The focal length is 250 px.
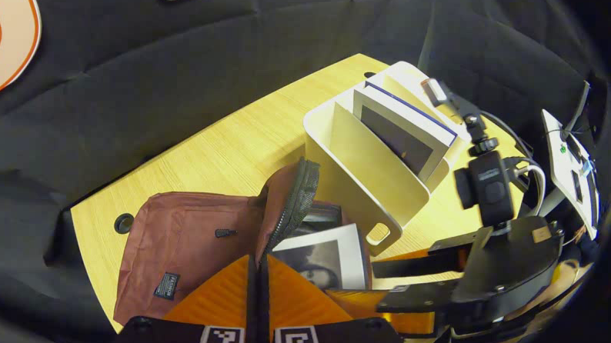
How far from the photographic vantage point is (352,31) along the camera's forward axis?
65.3 cm

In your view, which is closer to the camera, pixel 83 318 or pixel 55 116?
pixel 55 116

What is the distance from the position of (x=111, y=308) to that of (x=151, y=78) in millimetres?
487

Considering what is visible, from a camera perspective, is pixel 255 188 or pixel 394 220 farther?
pixel 255 188

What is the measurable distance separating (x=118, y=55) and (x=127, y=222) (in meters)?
0.363

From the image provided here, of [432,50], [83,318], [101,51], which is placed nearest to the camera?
[101,51]

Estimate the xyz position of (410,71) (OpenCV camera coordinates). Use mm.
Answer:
(242, -238, 463)

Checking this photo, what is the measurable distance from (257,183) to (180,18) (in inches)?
14.52

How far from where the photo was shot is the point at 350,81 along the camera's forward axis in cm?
70.1

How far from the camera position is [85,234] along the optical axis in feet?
1.152

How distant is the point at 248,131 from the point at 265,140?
0.165ft

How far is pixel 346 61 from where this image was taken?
77.8 cm

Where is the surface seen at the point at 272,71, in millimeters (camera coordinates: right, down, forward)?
(-70, -276, 548)

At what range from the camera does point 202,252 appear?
11.66 inches

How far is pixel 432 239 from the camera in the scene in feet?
1.380

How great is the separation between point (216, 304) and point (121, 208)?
0.470m

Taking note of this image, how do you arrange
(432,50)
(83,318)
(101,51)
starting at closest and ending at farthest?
(101,51)
(83,318)
(432,50)

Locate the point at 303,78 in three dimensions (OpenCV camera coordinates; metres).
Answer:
(0.005, -0.312, 0.688)

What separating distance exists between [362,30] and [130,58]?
71.8cm

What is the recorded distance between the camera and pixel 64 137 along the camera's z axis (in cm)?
24.8

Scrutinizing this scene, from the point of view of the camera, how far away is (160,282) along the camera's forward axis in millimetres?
256

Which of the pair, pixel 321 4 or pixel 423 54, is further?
pixel 423 54

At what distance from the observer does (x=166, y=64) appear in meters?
0.315
